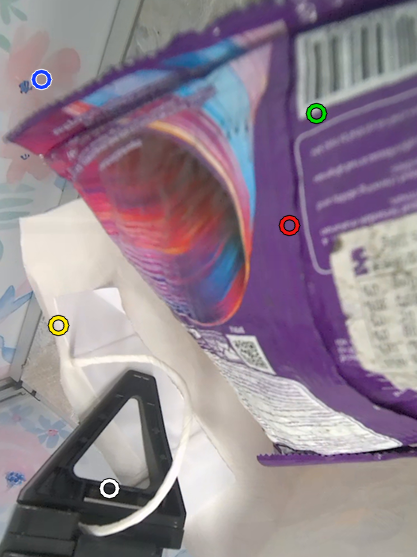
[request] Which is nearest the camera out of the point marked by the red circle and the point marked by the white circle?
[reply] point marked by the red circle
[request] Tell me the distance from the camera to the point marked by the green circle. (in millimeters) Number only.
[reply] 67
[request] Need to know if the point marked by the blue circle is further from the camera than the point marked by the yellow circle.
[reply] Yes
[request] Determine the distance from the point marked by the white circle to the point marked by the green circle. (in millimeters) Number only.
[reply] 162
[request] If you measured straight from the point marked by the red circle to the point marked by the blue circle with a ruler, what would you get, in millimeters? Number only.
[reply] 458
